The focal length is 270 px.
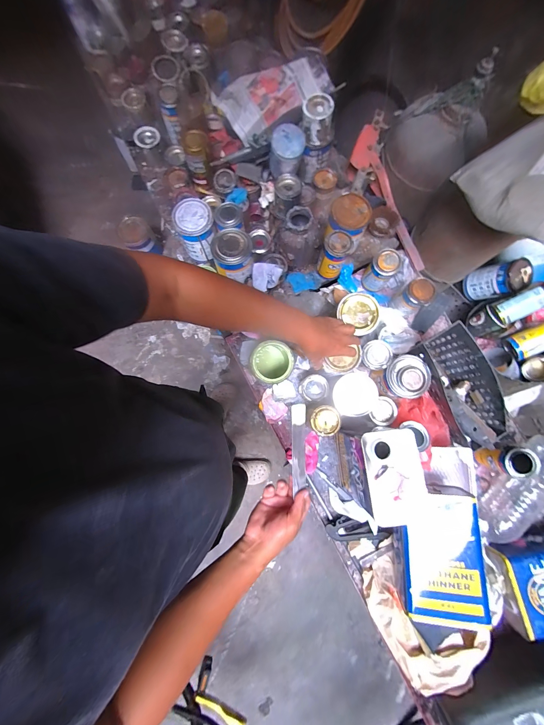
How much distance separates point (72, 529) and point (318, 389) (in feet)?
1.913

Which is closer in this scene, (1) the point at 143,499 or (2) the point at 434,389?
(1) the point at 143,499

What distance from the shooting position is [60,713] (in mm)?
168

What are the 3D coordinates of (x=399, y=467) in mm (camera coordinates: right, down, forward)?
(238, 198, 504)

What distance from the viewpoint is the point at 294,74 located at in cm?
68.4

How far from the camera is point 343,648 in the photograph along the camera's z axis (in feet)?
4.022

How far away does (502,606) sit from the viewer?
1.985ft

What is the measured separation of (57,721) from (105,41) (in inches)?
57.62

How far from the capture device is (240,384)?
4.605ft

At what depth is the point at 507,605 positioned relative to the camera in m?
0.623

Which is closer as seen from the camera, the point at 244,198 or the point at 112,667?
the point at 112,667

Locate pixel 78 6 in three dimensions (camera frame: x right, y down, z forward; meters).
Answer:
(-0.577, -1.059, 0.798)

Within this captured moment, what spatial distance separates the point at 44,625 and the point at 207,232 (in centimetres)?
72.2

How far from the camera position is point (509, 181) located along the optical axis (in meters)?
0.500

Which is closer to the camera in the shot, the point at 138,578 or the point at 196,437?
the point at 138,578

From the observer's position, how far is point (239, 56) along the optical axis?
723mm

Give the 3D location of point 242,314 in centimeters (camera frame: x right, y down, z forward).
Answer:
(-4.6, -7.4, 41.5)

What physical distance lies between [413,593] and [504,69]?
136.0 centimetres

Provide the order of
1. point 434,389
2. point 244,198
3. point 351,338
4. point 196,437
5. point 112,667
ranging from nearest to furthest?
point 112,667, point 196,437, point 351,338, point 434,389, point 244,198

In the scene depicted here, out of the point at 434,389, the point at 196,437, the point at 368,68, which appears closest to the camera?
the point at 196,437

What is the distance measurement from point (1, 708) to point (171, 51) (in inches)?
49.28

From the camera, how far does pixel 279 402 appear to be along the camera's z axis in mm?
758

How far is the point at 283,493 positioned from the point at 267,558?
10.6cm
